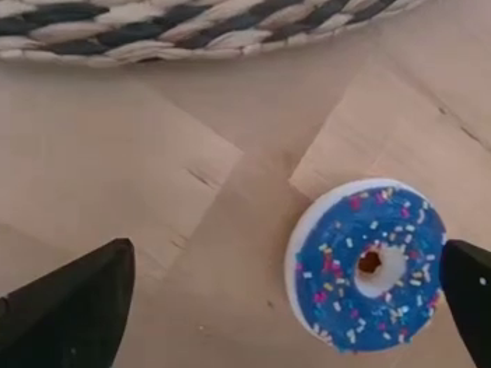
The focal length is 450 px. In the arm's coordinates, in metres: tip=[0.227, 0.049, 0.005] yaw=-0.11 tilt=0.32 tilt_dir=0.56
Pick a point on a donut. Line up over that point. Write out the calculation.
Donut: pixel (365, 242)
Spot straight below the gripper: (272, 234)
Error right in the picture ≈ 0.022 m
Error up in the picture ≈ -0.001 m
Picture right, in the arm's axes = (cos(yaw), sin(yaw)) = (cos(-0.11), sin(-0.11)) = (0.994, -0.110)
Picture up, in the arm's axes = (-sin(yaw), cos(yaw)) = (0.110, 0.994)
Move = error right × picture right + error up × picture up = 0.022 × (0.994, -0.110) + (-0.001) × (0.110, 0.994) = (0.022, -0.003) m
New position = tip + move = (0.227, 0.049) + (0.022, -0.003) = (0.249, 0.046) m
Length of the move = √(0.022² + (-0.003)²) = 0.022 m
Lined up before moving (within 0.02 m)? 0.022 ≥ 0.02, so no
